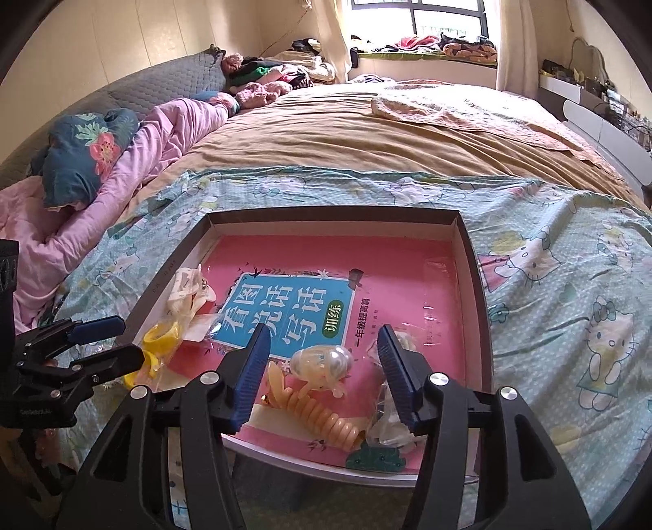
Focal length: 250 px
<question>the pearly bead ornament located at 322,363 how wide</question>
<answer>0.036 meters.</answer>
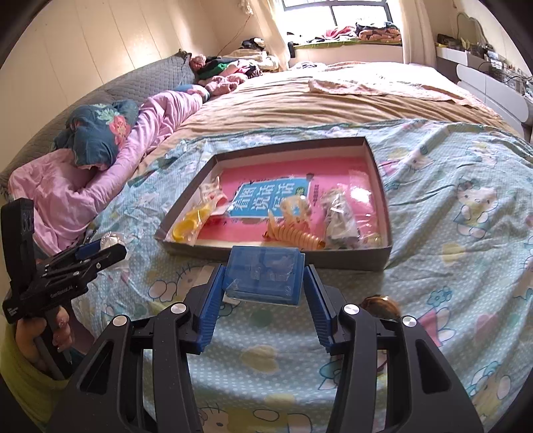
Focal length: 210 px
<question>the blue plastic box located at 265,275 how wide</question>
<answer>0.042 meters.</answer>
